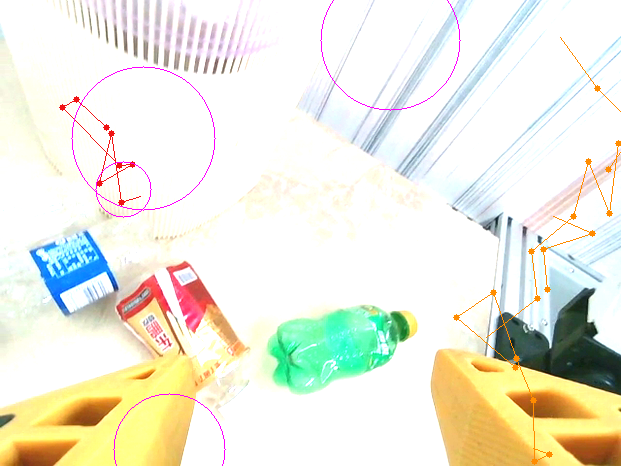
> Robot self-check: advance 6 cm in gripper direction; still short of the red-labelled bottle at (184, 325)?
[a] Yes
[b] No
[a]
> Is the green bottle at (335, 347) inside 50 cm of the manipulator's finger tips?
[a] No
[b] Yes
[b]
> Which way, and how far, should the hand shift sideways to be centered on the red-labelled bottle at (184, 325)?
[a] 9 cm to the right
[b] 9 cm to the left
[b]
